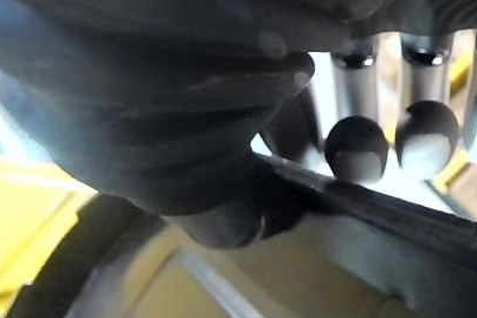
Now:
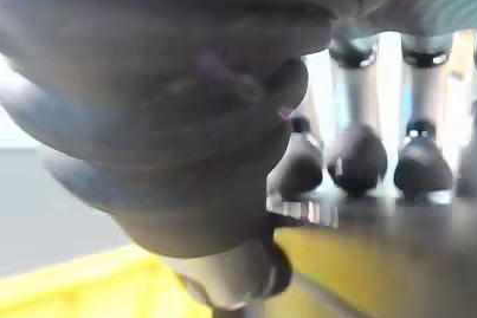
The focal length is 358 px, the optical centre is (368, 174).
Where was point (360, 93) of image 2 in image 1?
moved
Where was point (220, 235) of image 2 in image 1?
on the gripper
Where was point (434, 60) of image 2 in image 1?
on the gripper
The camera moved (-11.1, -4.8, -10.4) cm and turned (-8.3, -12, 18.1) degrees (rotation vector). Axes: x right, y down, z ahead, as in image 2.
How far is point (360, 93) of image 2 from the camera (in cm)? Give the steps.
Match in image 1: it moved, so can't triangulate
Depth by eye: about 12.7 cm
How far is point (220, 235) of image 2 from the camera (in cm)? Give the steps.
Match in image 1: it moves with the camera, so can't triangulate
Depth by eye: about 7.4 cm
